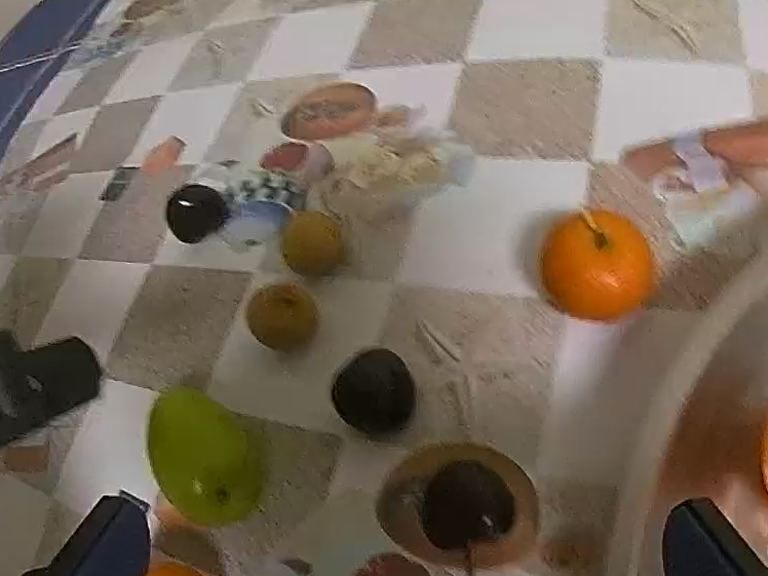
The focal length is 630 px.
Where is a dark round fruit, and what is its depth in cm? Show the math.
Position in the image: (373, 390)
Edges: (346, 363), (407, 423)
Span in the image = √((407 − 346)² + (423 − 363)²) = 86 px
True span ≈ 2.7 cm
Distance from the camera = focal length × true span / span in the image = 630 × 2.7 / 86 = 19.8 cm
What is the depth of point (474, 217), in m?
0.240
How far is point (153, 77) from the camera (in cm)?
38.2
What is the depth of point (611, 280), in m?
0.182
